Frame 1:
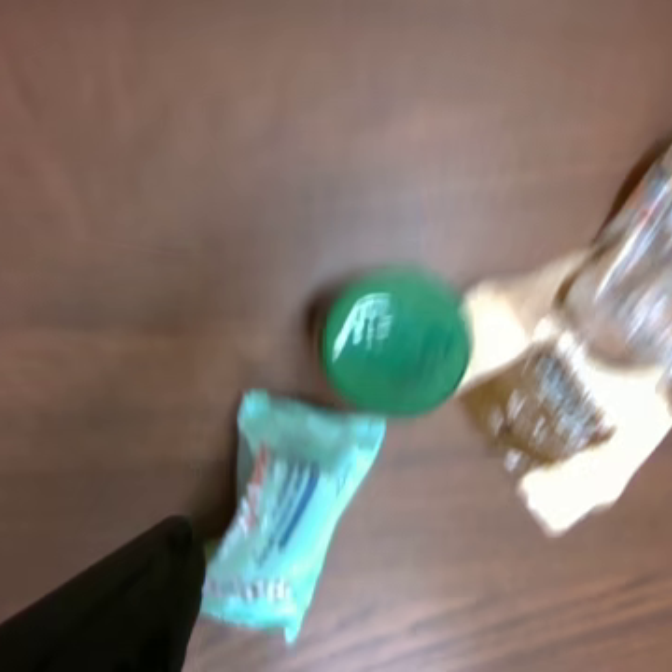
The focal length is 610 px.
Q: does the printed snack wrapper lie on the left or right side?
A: right
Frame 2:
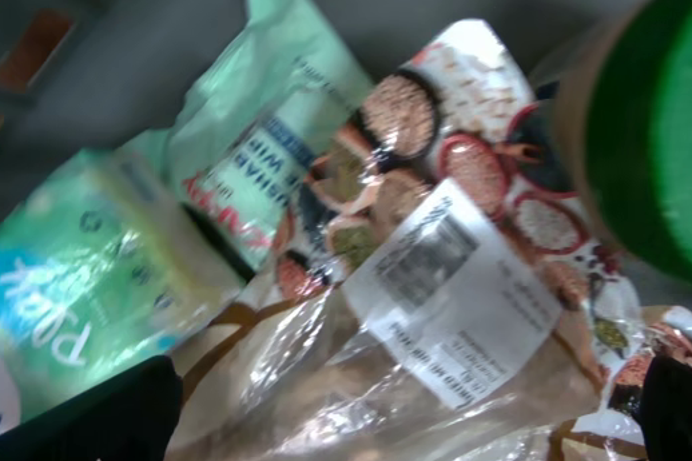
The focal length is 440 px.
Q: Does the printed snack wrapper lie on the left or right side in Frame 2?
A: right
